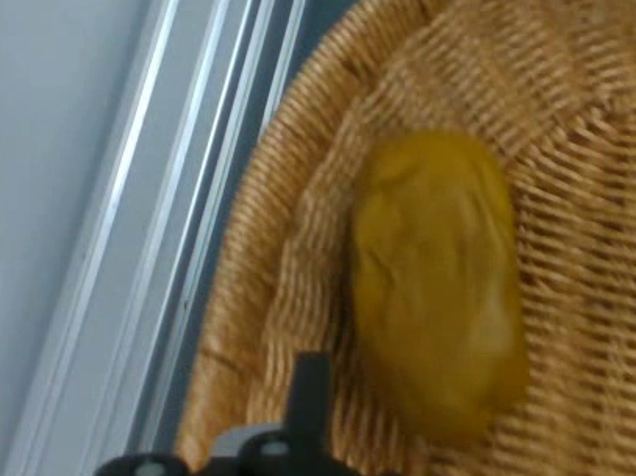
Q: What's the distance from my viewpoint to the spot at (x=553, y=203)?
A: Depth: 309 mm.
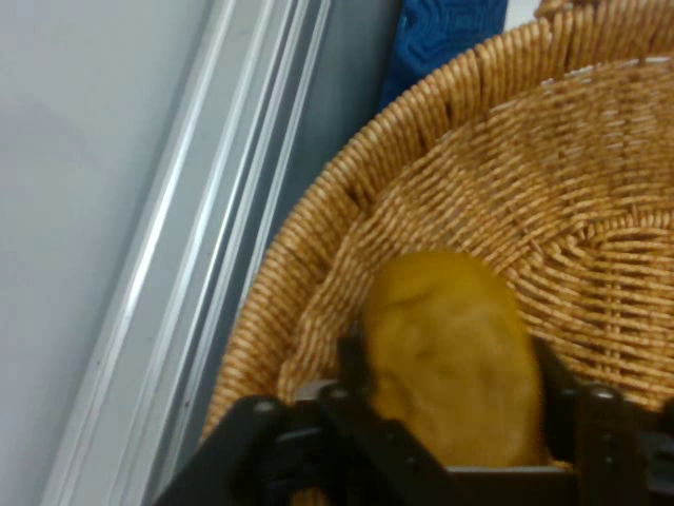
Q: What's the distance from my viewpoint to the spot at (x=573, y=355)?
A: Depth: 225 mm.
